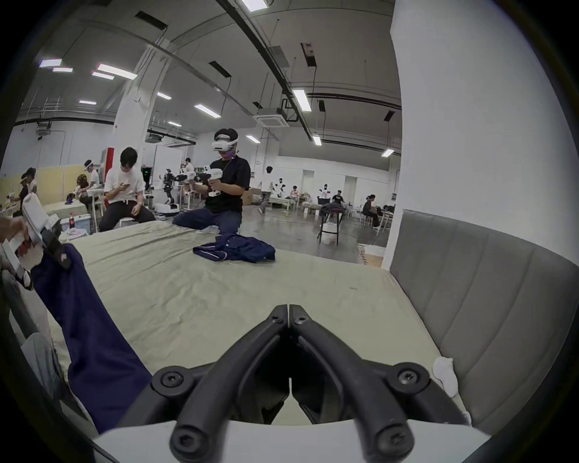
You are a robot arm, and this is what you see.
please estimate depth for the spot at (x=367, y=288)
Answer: 695 millimeters
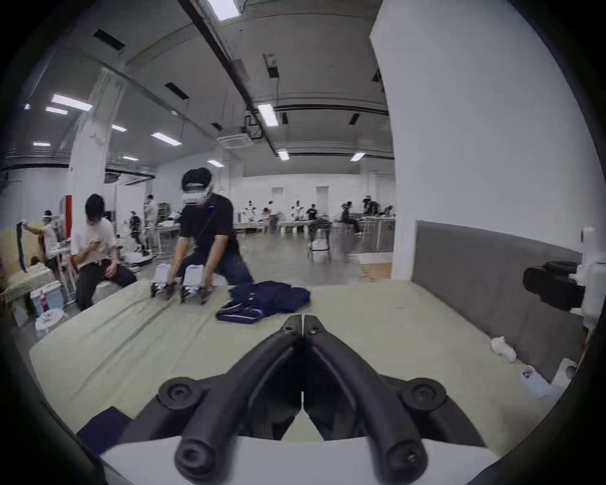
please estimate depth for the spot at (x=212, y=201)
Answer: 1133 millimeters
